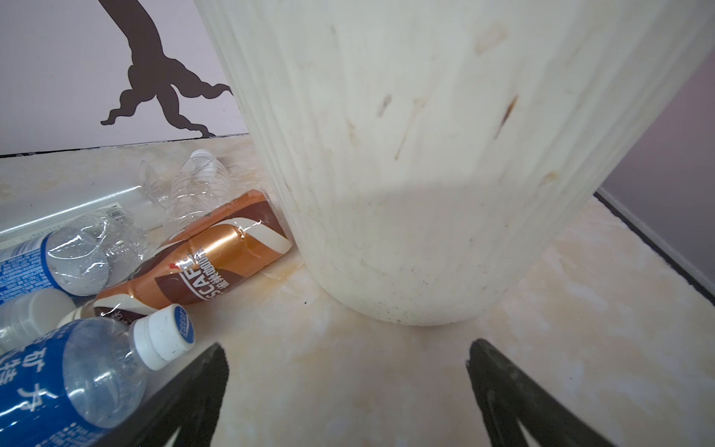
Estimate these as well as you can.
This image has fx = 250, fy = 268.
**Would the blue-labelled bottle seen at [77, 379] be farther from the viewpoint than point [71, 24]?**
no

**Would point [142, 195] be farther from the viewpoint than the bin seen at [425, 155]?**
yes

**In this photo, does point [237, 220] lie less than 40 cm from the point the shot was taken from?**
yes

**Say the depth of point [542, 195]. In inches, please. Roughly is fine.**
I'd say 4 in.

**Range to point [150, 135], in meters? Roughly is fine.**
Around 0.46 m.

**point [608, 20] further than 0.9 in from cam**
yes

